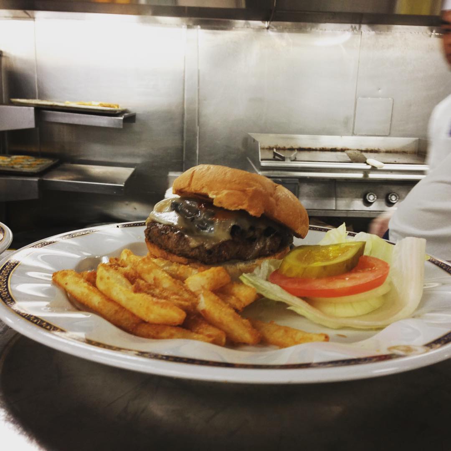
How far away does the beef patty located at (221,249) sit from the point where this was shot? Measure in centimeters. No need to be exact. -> 52 centimeters
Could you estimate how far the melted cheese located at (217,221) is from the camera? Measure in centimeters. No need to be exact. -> 52 centimeters
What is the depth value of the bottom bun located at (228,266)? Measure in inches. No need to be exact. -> 21 inches
